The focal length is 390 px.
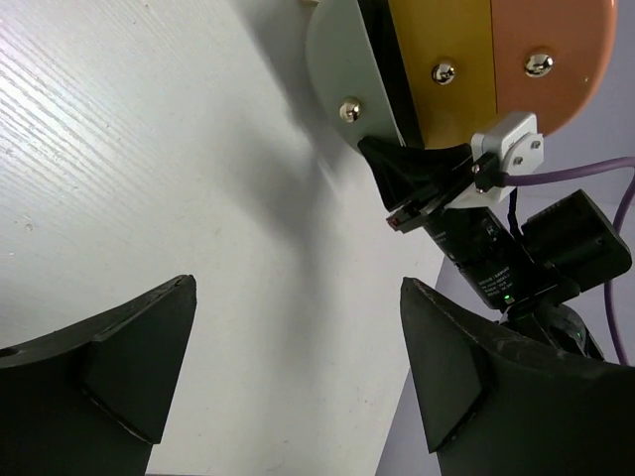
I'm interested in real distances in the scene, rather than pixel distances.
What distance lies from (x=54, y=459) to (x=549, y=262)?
0.349 metres

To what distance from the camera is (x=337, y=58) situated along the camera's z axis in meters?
0.332

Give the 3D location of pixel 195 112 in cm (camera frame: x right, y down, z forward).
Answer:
(-8.9, -10.1, 30.3)

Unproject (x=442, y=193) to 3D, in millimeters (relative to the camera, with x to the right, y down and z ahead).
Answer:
(107, -39, 315)

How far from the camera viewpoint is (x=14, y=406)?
2.38 inches

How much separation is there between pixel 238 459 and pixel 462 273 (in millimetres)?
304

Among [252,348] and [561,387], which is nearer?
[561,387]

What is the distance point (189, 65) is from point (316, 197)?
0.206 meters

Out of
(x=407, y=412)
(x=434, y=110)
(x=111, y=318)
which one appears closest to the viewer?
(x=111, y=318)

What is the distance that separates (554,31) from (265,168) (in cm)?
25.7

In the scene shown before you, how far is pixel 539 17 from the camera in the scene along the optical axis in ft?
0.934

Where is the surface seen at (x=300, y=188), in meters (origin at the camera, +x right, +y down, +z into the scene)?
(-0.011, -0.058, 0.426)

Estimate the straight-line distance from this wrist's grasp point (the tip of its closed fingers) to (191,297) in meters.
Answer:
0.041

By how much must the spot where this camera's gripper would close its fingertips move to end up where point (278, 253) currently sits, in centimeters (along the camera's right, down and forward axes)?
(-2.8, -0.4, 26.4)

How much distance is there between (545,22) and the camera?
28.6cm

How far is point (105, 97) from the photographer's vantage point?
0.246 metres

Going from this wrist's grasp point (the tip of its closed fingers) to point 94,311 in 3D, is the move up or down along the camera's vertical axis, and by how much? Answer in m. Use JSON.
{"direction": "down", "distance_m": 0.031}

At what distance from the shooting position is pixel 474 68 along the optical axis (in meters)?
0.338

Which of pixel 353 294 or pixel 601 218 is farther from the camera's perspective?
pixel 353 294

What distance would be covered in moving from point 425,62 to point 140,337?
0.347m

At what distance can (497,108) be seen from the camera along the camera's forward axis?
1.184ft

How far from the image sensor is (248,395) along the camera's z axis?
1.346 feet

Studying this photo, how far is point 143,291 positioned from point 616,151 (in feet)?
2.779

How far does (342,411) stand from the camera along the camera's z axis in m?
0.606

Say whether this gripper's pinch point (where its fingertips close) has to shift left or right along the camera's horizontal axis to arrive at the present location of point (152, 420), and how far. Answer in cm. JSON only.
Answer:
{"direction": "left", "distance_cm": 4.0}

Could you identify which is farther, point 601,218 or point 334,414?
point 334,414

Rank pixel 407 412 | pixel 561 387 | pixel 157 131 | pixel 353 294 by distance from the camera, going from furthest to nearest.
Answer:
pixel 407 412 > pixel 353 294 > pixel 157 131 > pixel 561 387
